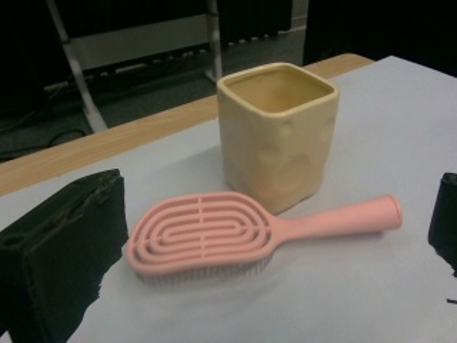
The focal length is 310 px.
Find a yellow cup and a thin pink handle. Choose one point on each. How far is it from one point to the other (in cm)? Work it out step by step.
Yellow cup: pixel (279, 102), depth ≈ 30.7 cm
Thin pink handle: pixel (373, 216), depth ≈ 25.1 cm
Gap across the image ≈ 12.7 cm
Depth gap = 30.7 - 25.1 = 5.6 cm
Distance = √(gap across the image² + depth gap²) = √(12.7² + 5.6²) = 13.9 cm
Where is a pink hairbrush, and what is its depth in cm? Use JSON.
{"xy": [207, 233], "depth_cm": 23.7}
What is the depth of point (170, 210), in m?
0.254
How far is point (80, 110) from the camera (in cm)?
164.2
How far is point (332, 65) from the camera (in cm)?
60.1
